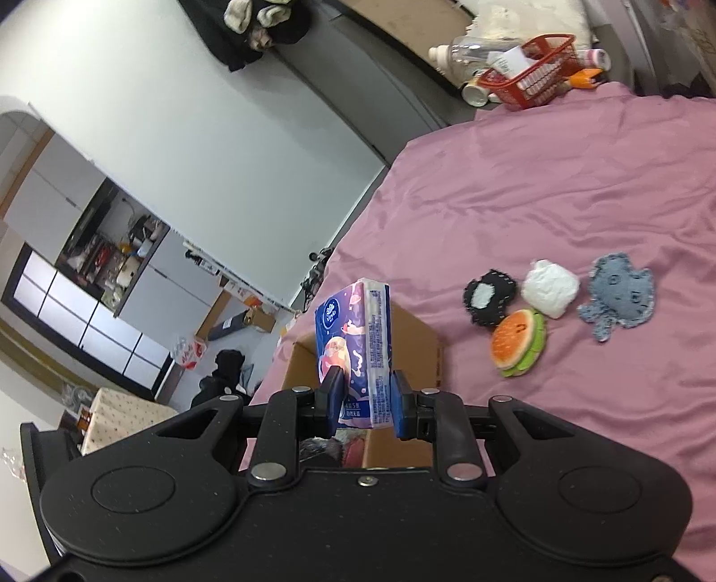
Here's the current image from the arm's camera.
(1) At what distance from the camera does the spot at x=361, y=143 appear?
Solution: approx. 160.2 cm
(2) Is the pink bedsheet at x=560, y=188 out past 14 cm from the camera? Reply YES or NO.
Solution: YES
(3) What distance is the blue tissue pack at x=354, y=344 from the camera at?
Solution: approx. 13.7 cm
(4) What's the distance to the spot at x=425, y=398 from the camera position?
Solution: approx. 9.6 cm
